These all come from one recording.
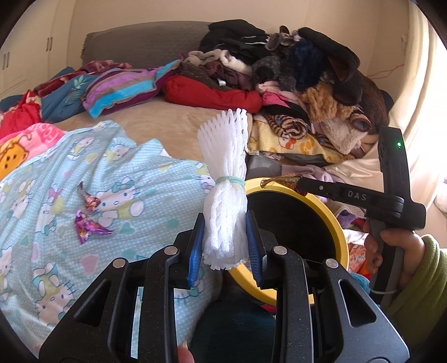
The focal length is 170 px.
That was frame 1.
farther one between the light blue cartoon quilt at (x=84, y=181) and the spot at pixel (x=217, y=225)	the light blue cartoon quilt at (x=84, y=181)
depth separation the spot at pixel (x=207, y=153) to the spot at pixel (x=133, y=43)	93.4 centimetres
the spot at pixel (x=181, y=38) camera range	107.2 centimetres
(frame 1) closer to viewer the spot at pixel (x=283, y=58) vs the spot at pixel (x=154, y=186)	the spot at pixel (x=154, y=186)
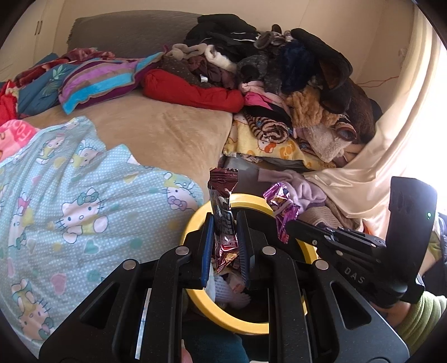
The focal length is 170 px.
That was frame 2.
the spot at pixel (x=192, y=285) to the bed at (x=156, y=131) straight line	50.6 centimetres
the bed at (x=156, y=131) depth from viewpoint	49.1 centimetres
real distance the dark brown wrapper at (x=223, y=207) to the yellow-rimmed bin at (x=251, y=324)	18.8 centimetres
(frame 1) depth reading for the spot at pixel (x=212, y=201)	11.1 centimetres
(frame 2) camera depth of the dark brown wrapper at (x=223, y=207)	11.4 centimetres
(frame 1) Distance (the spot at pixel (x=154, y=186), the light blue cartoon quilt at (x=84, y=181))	16.3 centimetres
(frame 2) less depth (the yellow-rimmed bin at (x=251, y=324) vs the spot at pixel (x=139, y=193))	the yellow-rimmed bin at (x=251, y=324)
